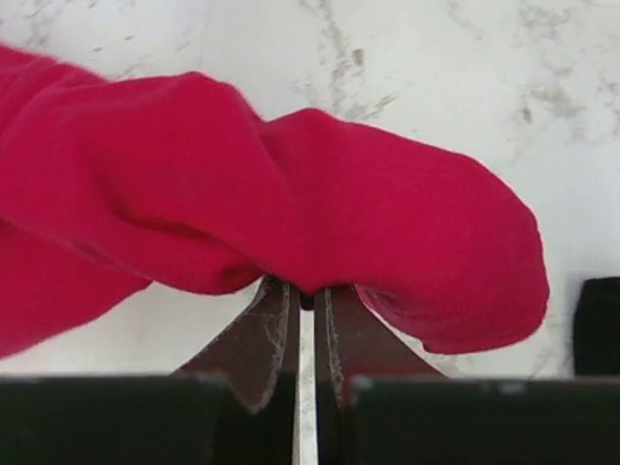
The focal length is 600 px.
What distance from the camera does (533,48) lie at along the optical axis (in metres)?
0.437

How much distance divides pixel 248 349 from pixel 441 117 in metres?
0.358

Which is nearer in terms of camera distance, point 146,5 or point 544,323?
point 544,323

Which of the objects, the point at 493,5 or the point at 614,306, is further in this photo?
the point at 493,5

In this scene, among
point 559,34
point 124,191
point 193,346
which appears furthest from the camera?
point 559,34

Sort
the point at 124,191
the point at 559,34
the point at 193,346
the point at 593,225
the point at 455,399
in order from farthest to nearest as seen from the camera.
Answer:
1. the point at 559,34
2. the point at 593,225
3. the point at 193,346
4. the point at 124,191
5. the point at 455,399

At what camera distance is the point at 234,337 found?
0.095m

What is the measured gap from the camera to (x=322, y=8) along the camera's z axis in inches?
17.04

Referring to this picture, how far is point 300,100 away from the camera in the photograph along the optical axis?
1.357 ft

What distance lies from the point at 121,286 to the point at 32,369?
0.701 ft

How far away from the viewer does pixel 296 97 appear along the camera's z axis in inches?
16.31

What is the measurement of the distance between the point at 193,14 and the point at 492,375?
1.051ft

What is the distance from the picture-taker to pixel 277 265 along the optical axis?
0.129 meters

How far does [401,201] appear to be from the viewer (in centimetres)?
13.6

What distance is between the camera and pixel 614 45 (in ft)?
1.451

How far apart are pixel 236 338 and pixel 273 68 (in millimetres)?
351

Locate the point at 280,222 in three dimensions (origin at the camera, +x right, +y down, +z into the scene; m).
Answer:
(-0.006, -0.002, 0.131)

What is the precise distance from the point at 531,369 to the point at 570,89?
0.670 feet

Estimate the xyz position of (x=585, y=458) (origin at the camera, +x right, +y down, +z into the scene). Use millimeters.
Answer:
(15, 12, 32)

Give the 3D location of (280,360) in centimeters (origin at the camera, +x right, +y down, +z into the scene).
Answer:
(-0.4, 1.8, 8.6)

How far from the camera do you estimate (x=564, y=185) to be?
41.1cm

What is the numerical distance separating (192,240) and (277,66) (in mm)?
299
